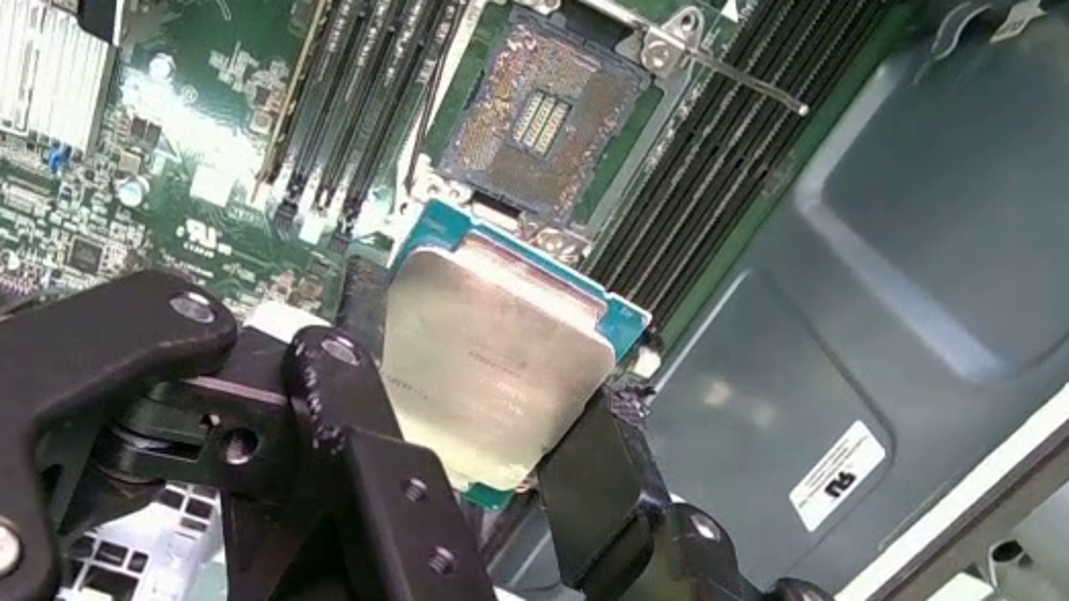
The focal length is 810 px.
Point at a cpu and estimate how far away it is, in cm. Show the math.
Location: (493, 373)
Endpoints: (386, 302), (580, 415)
Span in the image = √((580 − 386)² + (415 − 302)²) = 225 px
True span ≈ 4.3 cm
Distance from the camera = focal length × true span / span in the image = 810 × 4.3 / 225 = 15.5 cm
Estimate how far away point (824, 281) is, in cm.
25.2
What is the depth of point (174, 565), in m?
0.33
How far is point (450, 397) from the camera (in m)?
0.15
